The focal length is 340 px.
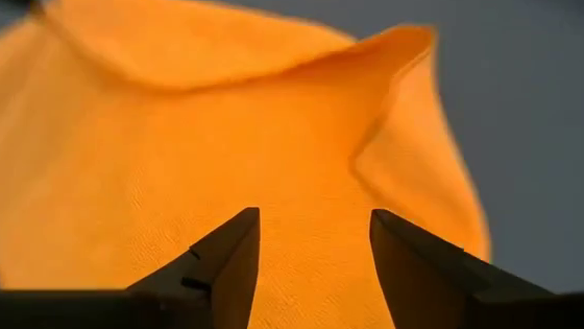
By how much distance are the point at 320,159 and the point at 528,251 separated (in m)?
0.117

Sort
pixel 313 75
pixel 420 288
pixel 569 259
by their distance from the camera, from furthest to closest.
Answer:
pixel 313 75 → pixel 569 259 → pixel 420 288

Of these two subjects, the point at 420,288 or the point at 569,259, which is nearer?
the point at 420,288

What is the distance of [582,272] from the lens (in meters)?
0.160

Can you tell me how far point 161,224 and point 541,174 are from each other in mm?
217

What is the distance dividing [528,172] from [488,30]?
11.6 cm

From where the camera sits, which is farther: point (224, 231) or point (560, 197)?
point (560, 197)

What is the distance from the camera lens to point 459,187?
0.187 metres

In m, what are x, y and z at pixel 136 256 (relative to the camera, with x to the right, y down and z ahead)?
(-0.091, 0.054, 0.193)

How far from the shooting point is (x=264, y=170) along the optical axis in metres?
0.210

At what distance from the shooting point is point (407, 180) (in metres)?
0.194

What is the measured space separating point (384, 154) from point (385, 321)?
0.091 metres

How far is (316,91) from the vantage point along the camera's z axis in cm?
23.5

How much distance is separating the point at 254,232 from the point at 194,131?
6.20 inches

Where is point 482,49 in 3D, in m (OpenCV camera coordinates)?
(0.132, -0.080, 0.237)

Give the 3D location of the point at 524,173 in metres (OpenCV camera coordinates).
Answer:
(0.128, 0.005, 0.188)

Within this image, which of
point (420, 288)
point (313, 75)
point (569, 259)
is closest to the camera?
point (420, 288)

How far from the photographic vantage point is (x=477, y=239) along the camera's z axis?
0.572 ft

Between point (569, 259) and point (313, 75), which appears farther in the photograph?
point (313, 75)

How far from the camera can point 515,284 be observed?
62mm

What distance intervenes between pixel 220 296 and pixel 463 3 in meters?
0.289

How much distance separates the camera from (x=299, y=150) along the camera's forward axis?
0.703ft

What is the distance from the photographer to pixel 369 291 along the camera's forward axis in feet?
0.551
